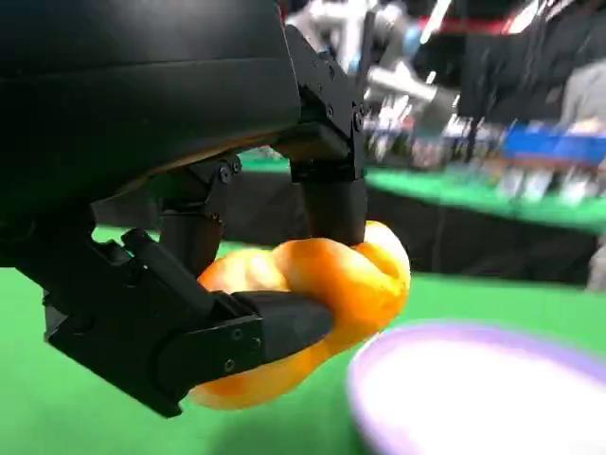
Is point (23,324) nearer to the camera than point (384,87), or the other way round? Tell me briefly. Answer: The nearer one is point (23,324).
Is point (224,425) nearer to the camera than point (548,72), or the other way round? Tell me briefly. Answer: The nearer one is point (224,425).
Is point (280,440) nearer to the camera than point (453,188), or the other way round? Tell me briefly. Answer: The nearer one is point (280,440).
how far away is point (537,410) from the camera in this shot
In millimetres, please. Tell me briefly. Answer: It's roughly 225 mm from the lens.
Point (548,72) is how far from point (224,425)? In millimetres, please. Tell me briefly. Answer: That's roughly 2323 mm.
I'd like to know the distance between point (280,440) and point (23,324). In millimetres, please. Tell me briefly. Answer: They're about 227 mm apart.
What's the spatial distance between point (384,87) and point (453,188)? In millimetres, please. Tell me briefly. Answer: Around 572 mm, point to point.
